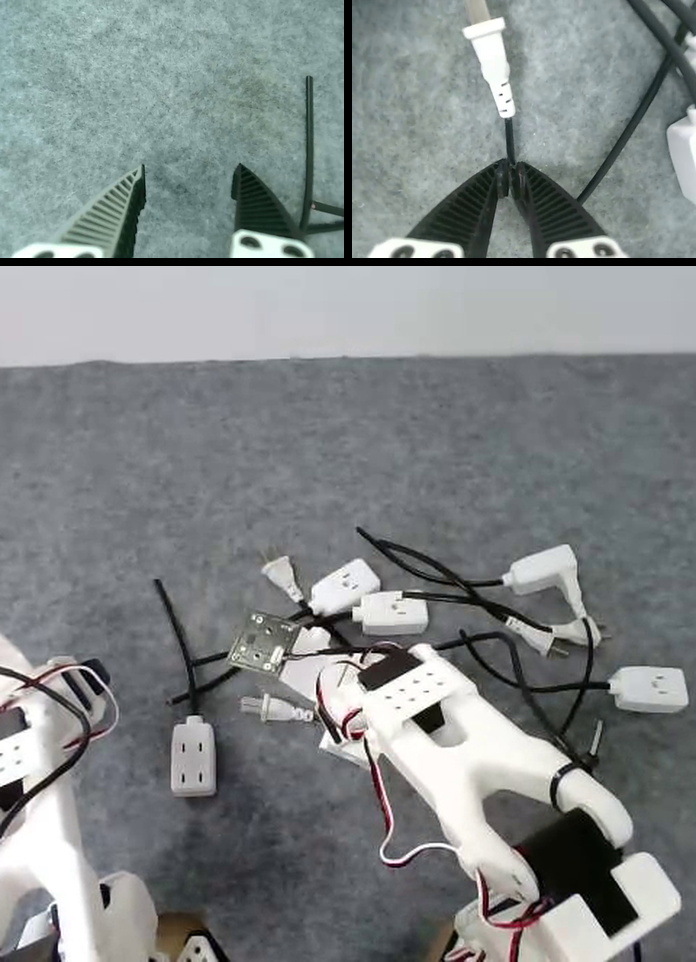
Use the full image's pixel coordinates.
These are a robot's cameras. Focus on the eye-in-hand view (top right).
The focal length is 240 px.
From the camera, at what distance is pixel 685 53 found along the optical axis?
0.109 metres

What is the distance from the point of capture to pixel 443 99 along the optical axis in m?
0.107

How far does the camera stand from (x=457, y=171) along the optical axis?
118 mm

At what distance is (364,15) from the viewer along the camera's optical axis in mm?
95

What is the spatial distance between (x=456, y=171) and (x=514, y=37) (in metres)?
0.068

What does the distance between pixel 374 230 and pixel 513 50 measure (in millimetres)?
111

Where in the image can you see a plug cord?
(509, 137)

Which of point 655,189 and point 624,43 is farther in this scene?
point 655,189

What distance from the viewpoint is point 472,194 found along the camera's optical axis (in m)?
0.100

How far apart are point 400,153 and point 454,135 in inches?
1.00

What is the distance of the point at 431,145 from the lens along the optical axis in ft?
0.370

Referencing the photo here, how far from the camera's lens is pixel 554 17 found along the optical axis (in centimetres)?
10.3

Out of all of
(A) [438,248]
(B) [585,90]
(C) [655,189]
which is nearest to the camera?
(A) [438,248]

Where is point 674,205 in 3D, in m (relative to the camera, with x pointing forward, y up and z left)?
(0.140, -0.044, -0.084)

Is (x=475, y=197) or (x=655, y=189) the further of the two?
(x=655, y=189)

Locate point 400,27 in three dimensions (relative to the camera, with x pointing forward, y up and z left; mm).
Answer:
(98, 41, 51)

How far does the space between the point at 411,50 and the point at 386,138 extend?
4.1 centimetres

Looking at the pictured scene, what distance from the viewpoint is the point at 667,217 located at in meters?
0.142
